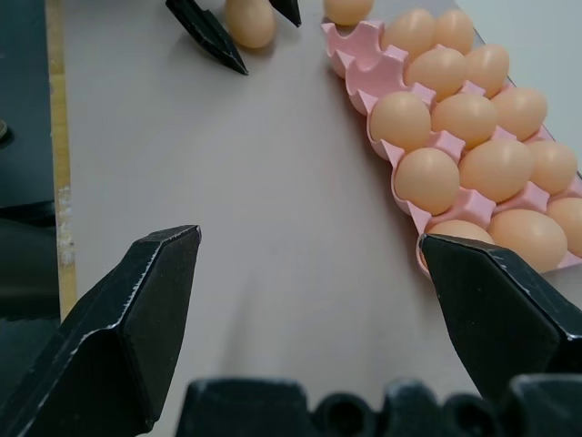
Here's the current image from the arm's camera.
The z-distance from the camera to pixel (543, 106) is 25.7 cm.
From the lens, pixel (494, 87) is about 27.8 cm away.
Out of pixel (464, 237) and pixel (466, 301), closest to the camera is pixel (466, 301).
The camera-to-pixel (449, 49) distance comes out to 26.6 cm.
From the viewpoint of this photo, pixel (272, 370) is 18.7 cm away.
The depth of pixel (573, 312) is 6.1 cm.
